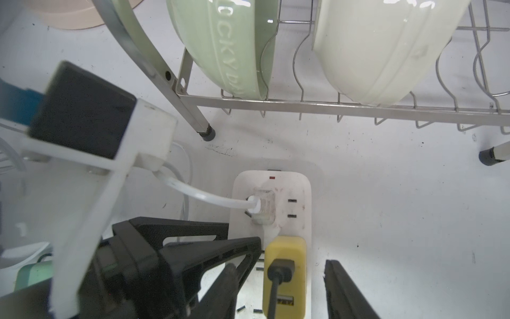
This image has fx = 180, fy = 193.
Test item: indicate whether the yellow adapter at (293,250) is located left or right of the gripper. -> Right.
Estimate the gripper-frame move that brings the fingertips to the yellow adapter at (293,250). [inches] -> 0.7 inches to the right, then 0.8 inches down, then 1.1 inches forward.
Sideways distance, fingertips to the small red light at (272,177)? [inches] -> 0.2 inches to the right.
